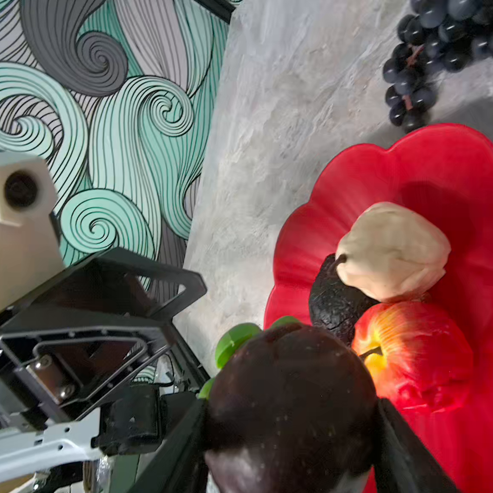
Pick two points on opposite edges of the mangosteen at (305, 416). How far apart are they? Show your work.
True size ≈ 4.8 cm
Opposite edges: (206, 416), (373, 416)
Apparent size = 373 - 206 = 167 px
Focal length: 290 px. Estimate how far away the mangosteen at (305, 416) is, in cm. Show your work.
Distance from the camera = focal length · true size / apparent size = 290 · 4.8 / 167 = 8.3 cm
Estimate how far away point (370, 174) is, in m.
0.247
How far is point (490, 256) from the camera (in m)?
0.183
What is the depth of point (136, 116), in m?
0.641
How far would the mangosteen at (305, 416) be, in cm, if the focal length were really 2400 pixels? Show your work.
Distance from the camera = focal length · true size / apparent size = 2400 · 4.8 / 167 = 69.0 cm
